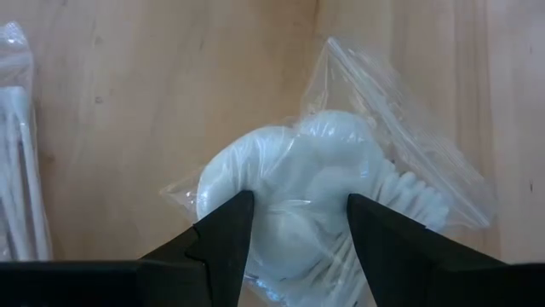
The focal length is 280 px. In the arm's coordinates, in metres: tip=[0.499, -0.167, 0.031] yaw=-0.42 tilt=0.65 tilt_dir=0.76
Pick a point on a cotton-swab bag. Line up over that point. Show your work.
Cotton-swab bag: at (328, 200)
Where the gripper would land: (300, 204)
Error right in the picture: about 0.009 m
Error up in the picture: about 0.001 m
Picture right, in the arm's axes = (cos(yaw), sin(yaw)) = (cos(-0.42), sin(-0.42)) = (0.913, -0.408)
Picture up, in the arm's axes = (-sin(yaw), cos(yaw)) = (0.408, 0.913)
Move = error right * picture right + error up * picture up = 0.009 * (0.913, -0.408) + 0.001 * (0.408, 0.913) = (0.009, -0.003) m
Target = tip + move = (0.499, -0.167) + (0.009, -0.003) = (0.508, -0.170) m
Length of the move = sqrt(0.009^2 + (-0.003)^2) = 0.009 m
Lined up before the move (within 0.02 m)? 0.009 < 0.02, so yes
